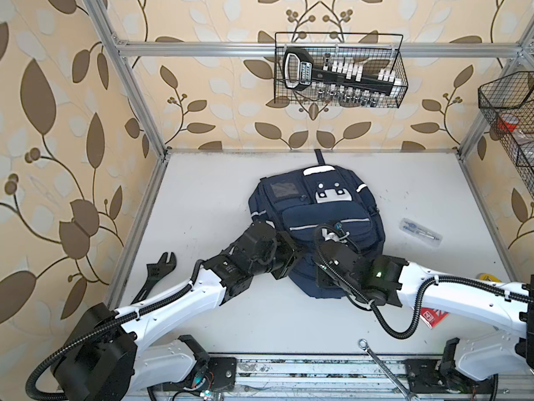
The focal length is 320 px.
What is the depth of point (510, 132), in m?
0.84
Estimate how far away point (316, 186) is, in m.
1.00
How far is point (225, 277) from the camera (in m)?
0.59
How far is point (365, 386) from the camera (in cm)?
74.3
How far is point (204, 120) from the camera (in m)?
1.15
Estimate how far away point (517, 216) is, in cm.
98.3
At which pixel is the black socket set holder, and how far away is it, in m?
(299, 71), 0.876 m
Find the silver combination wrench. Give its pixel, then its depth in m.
(363, 343), 0.799 m
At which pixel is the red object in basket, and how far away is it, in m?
(509, 121), 0.816 m
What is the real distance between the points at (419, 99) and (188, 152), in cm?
87.0
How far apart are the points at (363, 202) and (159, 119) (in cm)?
78.8
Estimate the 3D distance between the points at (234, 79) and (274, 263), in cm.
63.2
